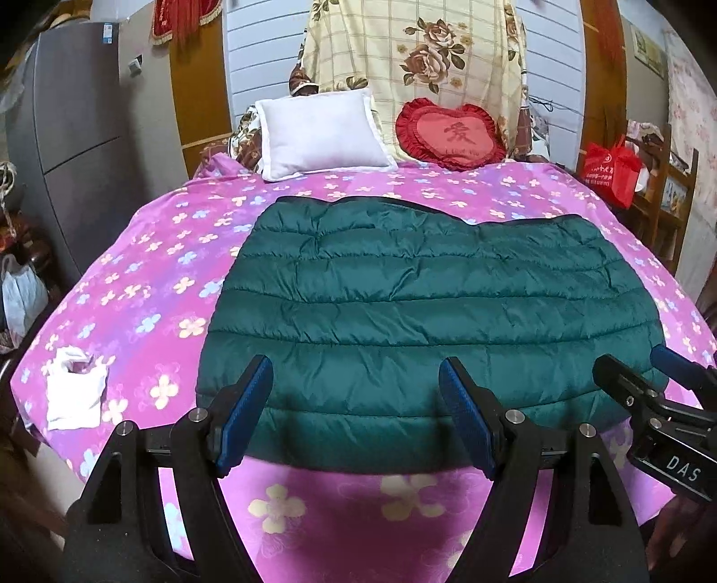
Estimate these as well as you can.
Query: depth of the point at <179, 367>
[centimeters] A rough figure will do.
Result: I'd estimate 25 centimeters.
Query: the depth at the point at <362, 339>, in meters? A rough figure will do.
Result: About 0.17 meters from the camera.
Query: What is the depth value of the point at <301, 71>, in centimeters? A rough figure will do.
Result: 78 centimeters.
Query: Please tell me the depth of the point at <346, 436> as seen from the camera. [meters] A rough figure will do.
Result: Depth: 0.15 meters.
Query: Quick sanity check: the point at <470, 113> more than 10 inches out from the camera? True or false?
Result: true
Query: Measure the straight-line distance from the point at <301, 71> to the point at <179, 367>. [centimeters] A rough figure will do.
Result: They're about 106 centimeters apart.
